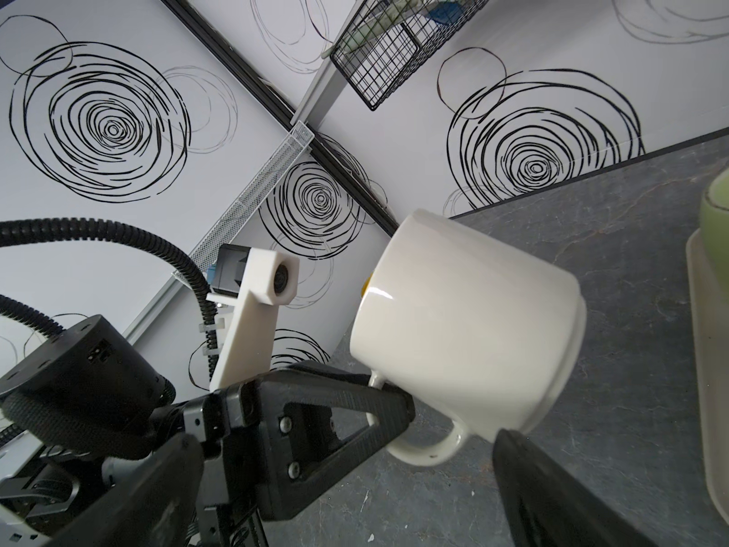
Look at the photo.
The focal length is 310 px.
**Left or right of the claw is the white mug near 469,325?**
right

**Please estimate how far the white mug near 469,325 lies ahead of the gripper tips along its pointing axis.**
35 mm

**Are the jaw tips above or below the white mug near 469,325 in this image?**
below

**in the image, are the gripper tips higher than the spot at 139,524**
yes

